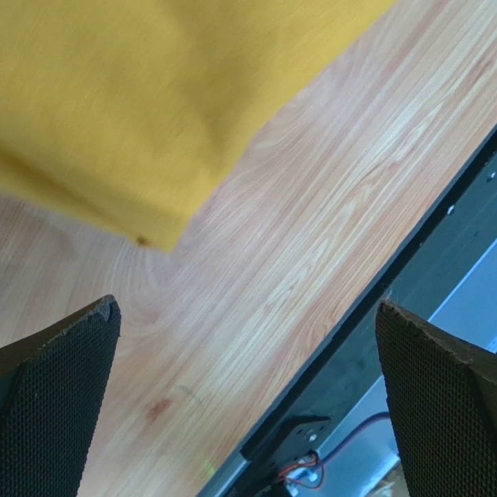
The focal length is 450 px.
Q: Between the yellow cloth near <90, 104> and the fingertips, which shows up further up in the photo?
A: The yellow cloth near <90, 104>.
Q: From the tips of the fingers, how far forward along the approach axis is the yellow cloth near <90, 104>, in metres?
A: Approximately 0.035 m.
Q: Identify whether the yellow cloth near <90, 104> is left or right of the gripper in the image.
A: Left.
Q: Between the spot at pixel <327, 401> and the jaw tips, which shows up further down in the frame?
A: The spot at pixel <327, 401>.
